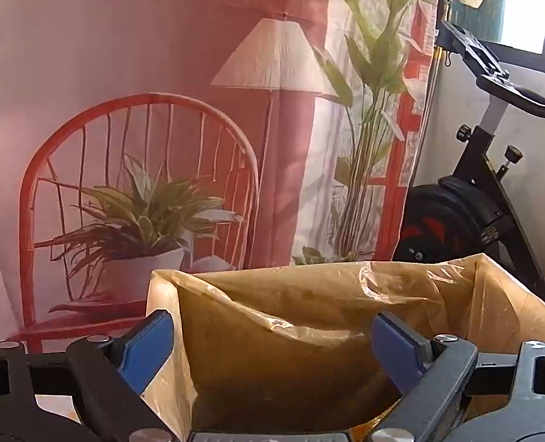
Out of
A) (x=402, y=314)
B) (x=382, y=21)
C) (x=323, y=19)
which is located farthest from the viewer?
(x=382, y=21)

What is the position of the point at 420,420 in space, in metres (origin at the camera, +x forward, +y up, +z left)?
(0.064, -0.036, -0.026)

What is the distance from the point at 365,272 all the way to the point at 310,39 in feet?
1.595

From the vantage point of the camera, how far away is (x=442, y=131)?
1.473m

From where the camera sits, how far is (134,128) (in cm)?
53.8

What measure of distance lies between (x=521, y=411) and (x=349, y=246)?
3.060ft

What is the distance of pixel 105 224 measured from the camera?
1.858 ft

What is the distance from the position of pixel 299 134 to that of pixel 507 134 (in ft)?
3.183

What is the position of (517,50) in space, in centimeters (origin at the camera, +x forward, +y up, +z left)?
(125.1, 63.7, -91.6)

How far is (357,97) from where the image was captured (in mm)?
803

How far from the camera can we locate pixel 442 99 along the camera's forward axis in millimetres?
1455

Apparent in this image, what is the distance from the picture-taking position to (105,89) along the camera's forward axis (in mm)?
491

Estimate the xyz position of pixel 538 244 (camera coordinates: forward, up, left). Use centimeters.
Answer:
(121.6, -8.1, -92.0)

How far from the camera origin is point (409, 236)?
133.2 cm

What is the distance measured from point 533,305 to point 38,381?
34.3cm

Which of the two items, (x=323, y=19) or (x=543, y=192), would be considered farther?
(x=543, y=192)

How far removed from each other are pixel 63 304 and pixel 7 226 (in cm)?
16.2

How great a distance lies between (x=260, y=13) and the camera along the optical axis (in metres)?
0.586

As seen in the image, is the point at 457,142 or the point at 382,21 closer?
the point at 382,21

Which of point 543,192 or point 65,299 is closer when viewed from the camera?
point 65,299

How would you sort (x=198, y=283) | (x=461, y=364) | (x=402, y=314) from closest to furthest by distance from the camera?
(x=461, y=364) → (x=198, y=283) → (x=402, y=314)

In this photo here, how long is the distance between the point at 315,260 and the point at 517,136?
0.919 meters

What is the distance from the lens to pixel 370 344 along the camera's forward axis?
35.0 centimetres
